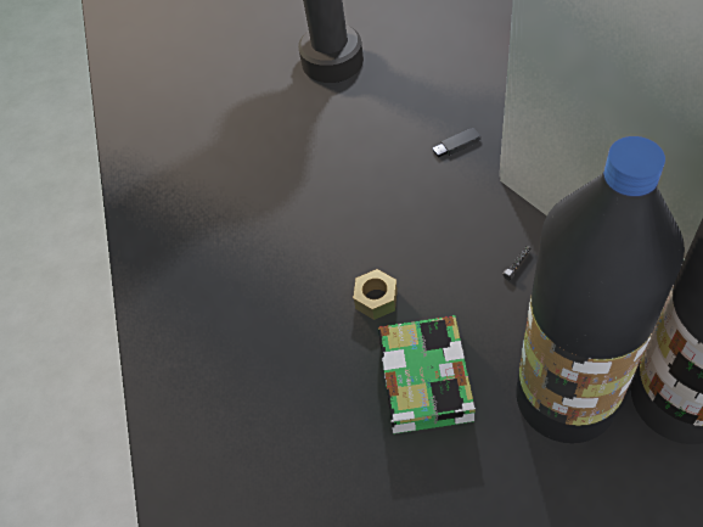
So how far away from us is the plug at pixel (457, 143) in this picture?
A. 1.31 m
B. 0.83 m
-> B
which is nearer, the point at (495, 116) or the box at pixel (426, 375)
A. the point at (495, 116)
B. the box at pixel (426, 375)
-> B
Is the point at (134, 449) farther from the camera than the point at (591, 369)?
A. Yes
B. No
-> A
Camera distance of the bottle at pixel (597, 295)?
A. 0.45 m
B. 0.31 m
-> A
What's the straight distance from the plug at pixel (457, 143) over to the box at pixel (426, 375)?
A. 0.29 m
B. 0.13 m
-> A
